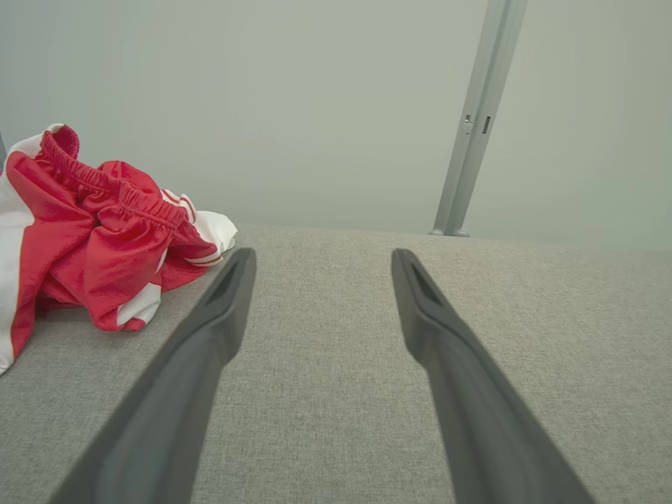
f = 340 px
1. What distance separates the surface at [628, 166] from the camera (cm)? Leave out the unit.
77.7
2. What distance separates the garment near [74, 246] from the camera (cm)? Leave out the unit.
26.4
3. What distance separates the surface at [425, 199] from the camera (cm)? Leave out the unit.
78.1
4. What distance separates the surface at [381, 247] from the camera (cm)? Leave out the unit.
44.2
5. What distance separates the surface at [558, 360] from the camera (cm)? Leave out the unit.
29.0
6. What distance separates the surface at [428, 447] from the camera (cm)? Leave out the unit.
21.8
